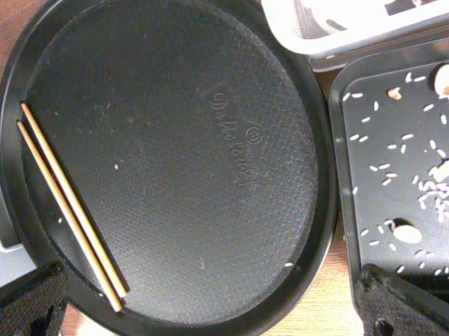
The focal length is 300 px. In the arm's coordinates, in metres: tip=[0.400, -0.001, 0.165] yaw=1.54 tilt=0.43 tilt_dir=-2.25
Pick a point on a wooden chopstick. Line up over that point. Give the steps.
Wooden chopstick: pixel (60, 176)
Going straight down, the gripper lands at: (282, 177)
Error right in the image ≈ -0.241 m
Error up in the image ≈ -0.018 m
Image right, in the arm's axes = (cos(yaw), sin(yaw)) = (cos(1.54), sin(1.54)) = (0.031, 1.000)
Image up, in the arm's axes = (-sin(yaw), cos(yaw)) = (-1.000, 0.031)
Move = error right · image right + error up · image up = -0.241 · (0.031, 1.000) + (-0.018) · (-1.000, 0.031) = (0.011, -0.242) m
Goal = tip + move = (0.400, -0.001) + (0.011, -0.242) = (0.411, -0.243) m
Distance to move = √(0.011² + (-0.242)²) = 0.242 m
Lined up to begin with (within 0.02 m)? 0.242 ≥ 0.02, so no
